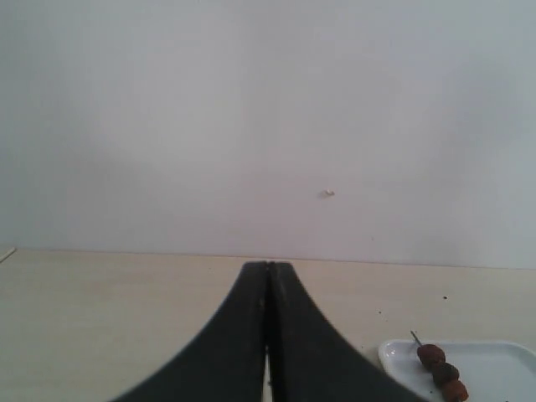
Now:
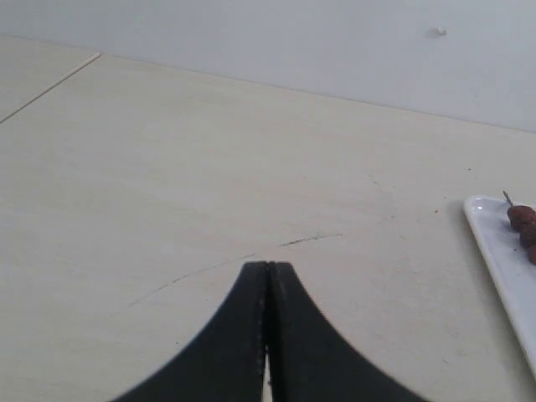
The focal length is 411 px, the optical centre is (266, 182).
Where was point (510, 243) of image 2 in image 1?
[425, 385]
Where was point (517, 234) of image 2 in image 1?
[430, 375]
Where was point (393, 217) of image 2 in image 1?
hidden
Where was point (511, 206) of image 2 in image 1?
[419, 345]
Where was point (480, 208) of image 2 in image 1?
[393, 353]
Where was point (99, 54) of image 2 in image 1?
[14, 248]
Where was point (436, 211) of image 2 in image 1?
hidden
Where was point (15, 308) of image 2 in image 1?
out of view
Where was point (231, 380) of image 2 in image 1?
on the gripper
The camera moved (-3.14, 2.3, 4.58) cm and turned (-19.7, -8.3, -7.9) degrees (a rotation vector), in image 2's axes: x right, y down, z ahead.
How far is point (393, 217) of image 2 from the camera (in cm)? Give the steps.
Match in image 1: hidden, so can't triangulate
Depth by eye ~ 43.4 cm
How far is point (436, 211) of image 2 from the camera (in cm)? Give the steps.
Match in image 1: hidden, so can't triangulate
Depth by eye ~ 45.2 cm
